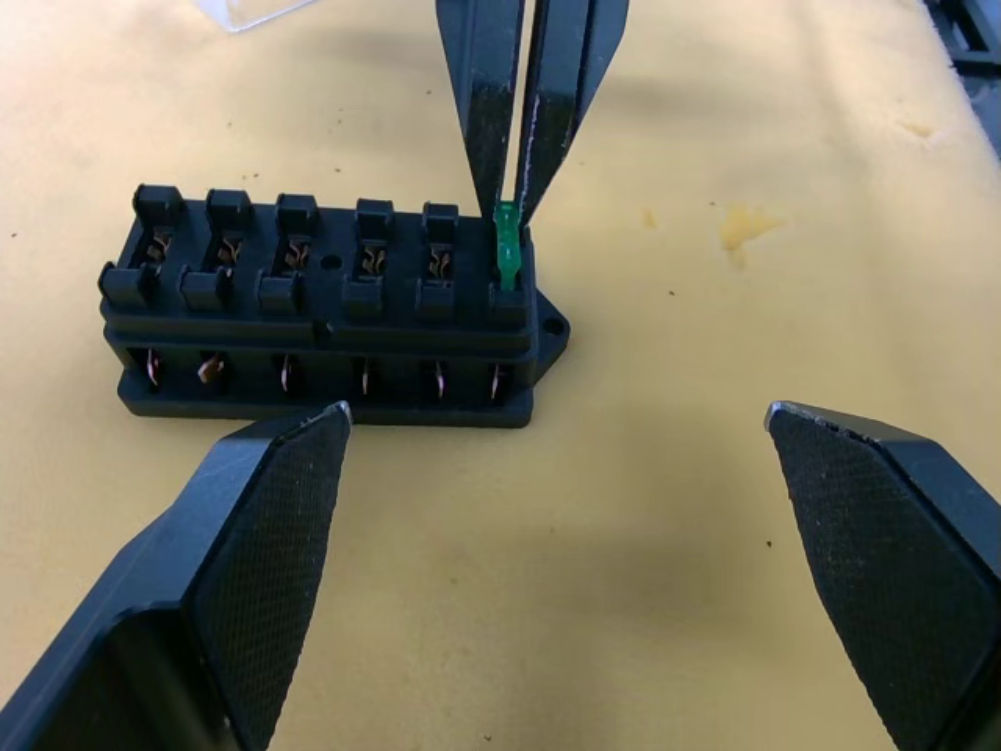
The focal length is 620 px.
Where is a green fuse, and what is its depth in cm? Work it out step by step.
Position in the image: (505, 215)
Opposite edges: (506, 202), (510, 289)
Apparent span = √((510 - 506)² + (289 - 202)²) = 87 px
Actual span ≈ 1.8 cm
Depth = focal length × actual span / apparent span = 620 × 1.8 / 87 = 12.8 cm
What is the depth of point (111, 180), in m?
0.18
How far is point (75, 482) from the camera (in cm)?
13.2
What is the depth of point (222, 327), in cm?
12.3
